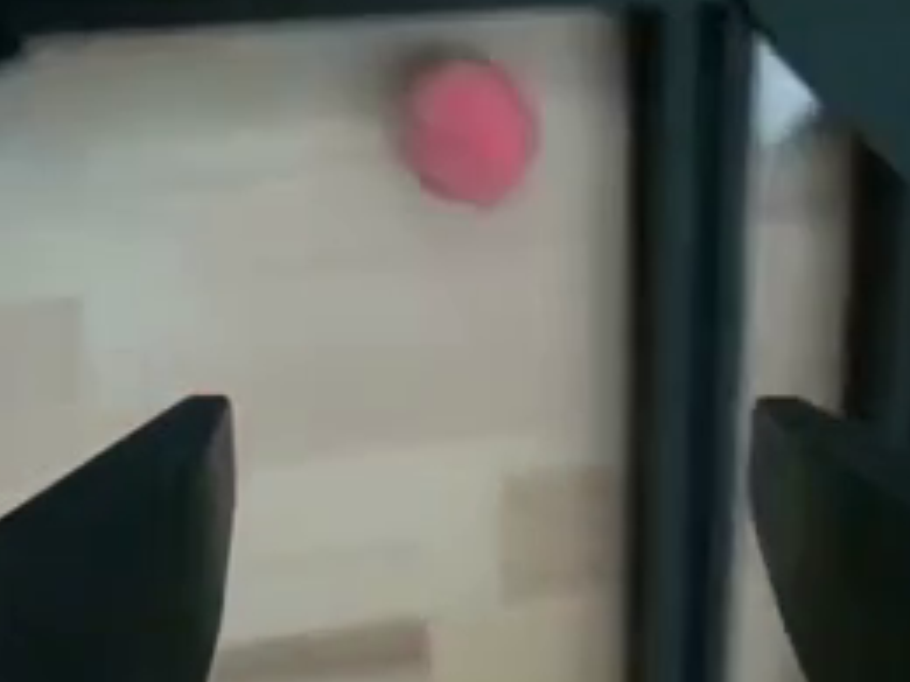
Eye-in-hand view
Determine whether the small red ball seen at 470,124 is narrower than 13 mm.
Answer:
no
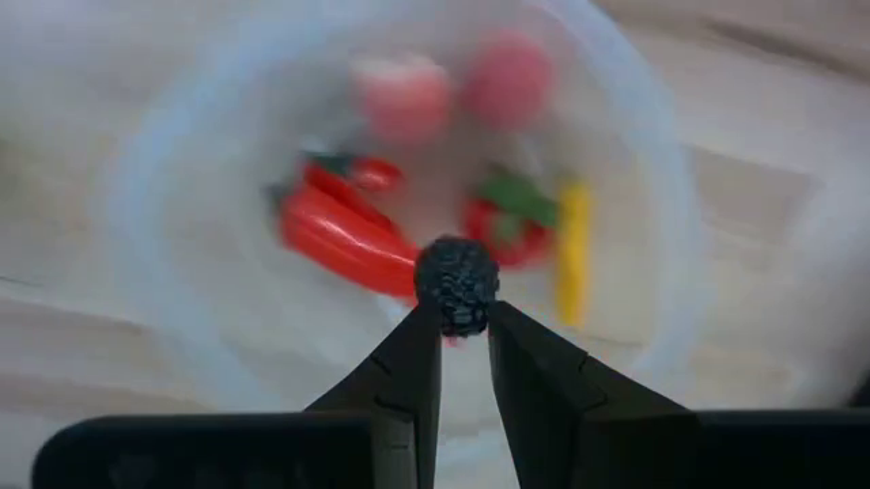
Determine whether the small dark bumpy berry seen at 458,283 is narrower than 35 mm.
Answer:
yes
